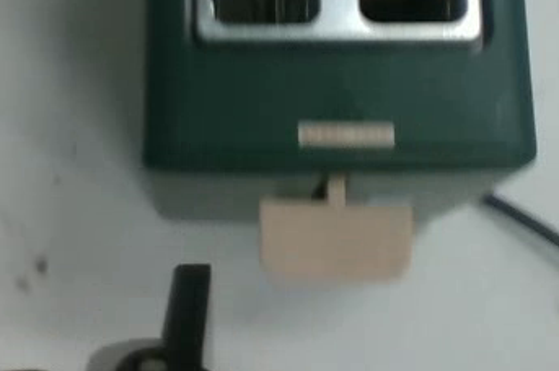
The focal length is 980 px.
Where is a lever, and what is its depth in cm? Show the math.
Location: (336, 238)
Endpoints: (261, 230), (414, 230)
Size in the image = 414 - 261 = 153 px
Actual size: about 5.0 cm
Distance from the camera = focal length * actual size / size in the image = 980 * 5.0 / 153 = 32.0 cm
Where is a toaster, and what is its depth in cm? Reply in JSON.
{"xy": [228, 108], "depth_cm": 31.2}
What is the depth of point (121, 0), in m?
0.488
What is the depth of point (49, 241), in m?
0.460
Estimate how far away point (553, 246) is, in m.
0.469
